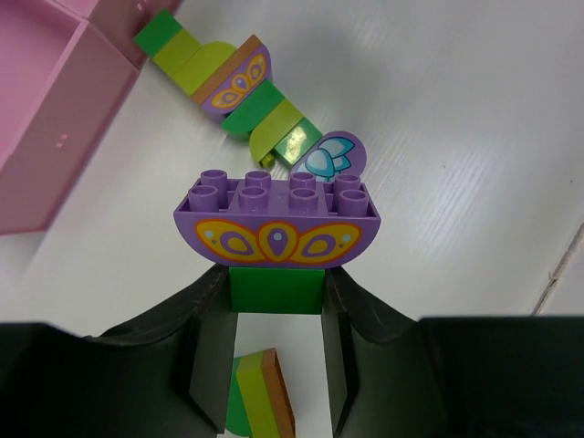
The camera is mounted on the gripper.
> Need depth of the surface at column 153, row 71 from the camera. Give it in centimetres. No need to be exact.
It's roughly 28 centimetres from the lens.
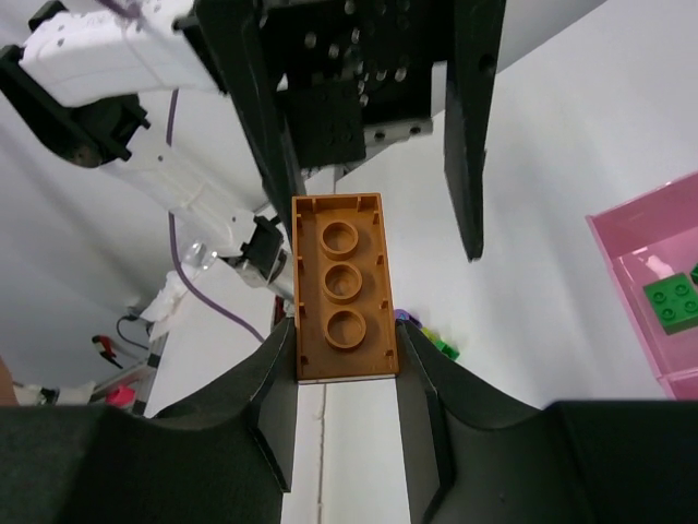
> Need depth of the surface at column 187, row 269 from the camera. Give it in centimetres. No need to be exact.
It's roughly 107 centimetres from the lens.
